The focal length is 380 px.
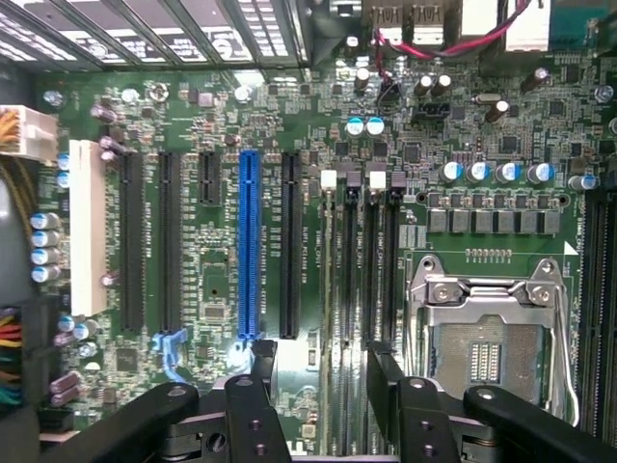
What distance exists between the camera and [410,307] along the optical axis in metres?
0.185

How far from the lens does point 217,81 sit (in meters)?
0.190

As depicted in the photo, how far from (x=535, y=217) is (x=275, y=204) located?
12.4cm

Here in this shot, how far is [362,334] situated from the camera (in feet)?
0.619

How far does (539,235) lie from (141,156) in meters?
0.201

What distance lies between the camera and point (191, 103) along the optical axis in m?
0.192

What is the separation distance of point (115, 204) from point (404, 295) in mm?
155

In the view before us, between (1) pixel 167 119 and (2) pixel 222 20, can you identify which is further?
(1) pixel 167 119

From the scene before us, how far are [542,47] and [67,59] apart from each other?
0.695 feet

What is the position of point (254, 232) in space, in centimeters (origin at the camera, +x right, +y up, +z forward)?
(-2.6, 0.1, 18.6)

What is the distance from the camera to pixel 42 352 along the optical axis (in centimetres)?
18.8

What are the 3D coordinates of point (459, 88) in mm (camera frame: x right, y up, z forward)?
(73, 71, 182)

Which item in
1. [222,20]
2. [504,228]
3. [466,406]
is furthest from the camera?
[504,228]

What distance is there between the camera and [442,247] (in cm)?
18.5

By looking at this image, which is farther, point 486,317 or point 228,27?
point 486,317

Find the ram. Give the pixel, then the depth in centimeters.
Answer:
(328,279), 18.8 centimeters

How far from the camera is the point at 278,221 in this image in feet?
0.626

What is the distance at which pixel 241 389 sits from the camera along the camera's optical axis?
9.9 centimetres
